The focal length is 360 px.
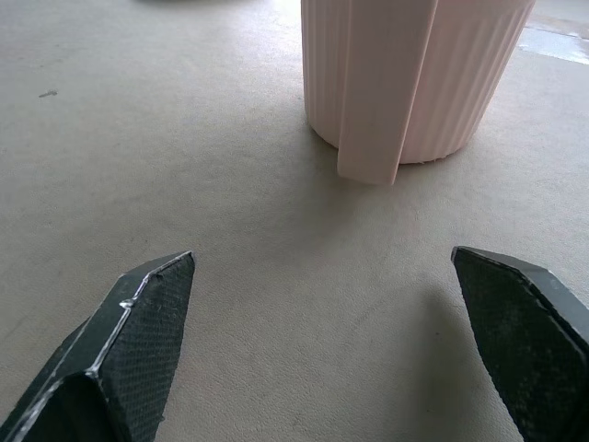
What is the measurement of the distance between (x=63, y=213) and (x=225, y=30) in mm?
168

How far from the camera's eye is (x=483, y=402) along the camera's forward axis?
85 millimetres

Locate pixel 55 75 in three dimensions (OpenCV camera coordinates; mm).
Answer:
(-132, -82, 202)

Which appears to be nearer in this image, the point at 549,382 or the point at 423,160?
the point at 549,382

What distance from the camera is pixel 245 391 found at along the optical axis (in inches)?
3.48

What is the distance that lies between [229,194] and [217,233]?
0.75 inches

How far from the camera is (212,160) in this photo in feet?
0.488

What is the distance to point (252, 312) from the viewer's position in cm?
10.2

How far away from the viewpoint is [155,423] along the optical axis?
0.233 ft

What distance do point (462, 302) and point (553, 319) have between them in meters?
0.042

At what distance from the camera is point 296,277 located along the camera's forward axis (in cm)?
11.0

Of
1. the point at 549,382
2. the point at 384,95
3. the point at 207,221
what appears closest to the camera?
the point at 549,382

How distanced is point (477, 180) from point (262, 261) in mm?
89

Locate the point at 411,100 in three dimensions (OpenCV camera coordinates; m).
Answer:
(0.034, -0.034, 0.101)

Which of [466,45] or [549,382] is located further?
[466,45]

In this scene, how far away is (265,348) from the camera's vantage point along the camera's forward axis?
0.313ft

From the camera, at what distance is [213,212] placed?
12.9 cm

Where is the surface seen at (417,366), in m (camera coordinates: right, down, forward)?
(0.032, 0.037, 0.092)

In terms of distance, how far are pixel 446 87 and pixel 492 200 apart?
4.6cm

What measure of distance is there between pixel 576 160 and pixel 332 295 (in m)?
0.122

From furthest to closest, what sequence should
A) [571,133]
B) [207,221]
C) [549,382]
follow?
[571,133] > [207,221] > [549,382]

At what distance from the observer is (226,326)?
0.100 metres

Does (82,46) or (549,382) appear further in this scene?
(82,46)
